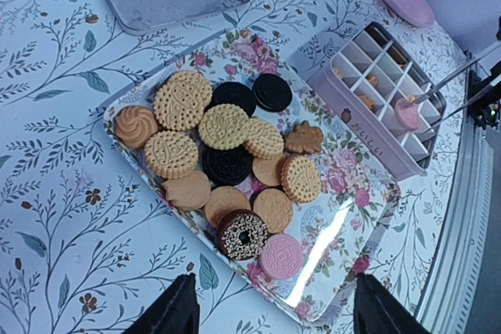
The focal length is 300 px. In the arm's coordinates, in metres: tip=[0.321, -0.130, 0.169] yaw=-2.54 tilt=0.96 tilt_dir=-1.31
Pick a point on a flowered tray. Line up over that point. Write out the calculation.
Flowered tray: pixel (333, 226)
Going straight down, the gripper lands at: (192, 275)
Gap right in the image ≈ 0.146 m
Gap up in the image ≈ 0.052 m
Image right, in the arm's axes = (cos(yaw), sin(yaw)) = (cos(-2.54), sin(-2.54)) = (-0.824, -0.566)
Image up, in the arm's axes = (-sin(yaw), cos(yaw)) = (0.566, -0.824)
Move = gap right × image right + gap up × image up = 0.146 × (-0.824, -0.566) + 0.052 × (0.566, -0.824) = (-0.091, -0.125) m
New position = tip + move = (0.321, -0.130) + (-0.091, -0.125) = (0.230, -0.255) m
Length of the move = √((-0.091)² + (-0.125)²) = 0.155 m
Already lined up (within 0.02 m)? 0.155 ≥ 0.02, so no
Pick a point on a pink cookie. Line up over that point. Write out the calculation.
Pink cookie: pixel (281, 260)
Going straight down, the gripper lands at: (192, 275)
Gap right in the image ≈ 0.080 m
Gap up in the image ≈ 0.016 m
Image right, in the arm's axes = (cos(yaw), sin(yaw)) = (cos(-2.54), sin(-2.54)) = (-0.824, -0.566)
Image up, in the arm's axes = (-sin(yaw), cos(yaw)) = (0.566, -0.824)
Move = gap right × image right + gap up × image up = 0.080 × (-0.824, -0.566) + 0.016 × (0.566, -0.824) = (-0.057, -0.058) m
New position = tip + move = (0.321, -0.130) + (-0.057, -0.058) = (0.264, -0.188) m
Length of the move = √((-0.057)² + (-0.058)²) = 0.081 m
Already lined up (within 0.02 m)? 0.081 ≥ 0.02, so no
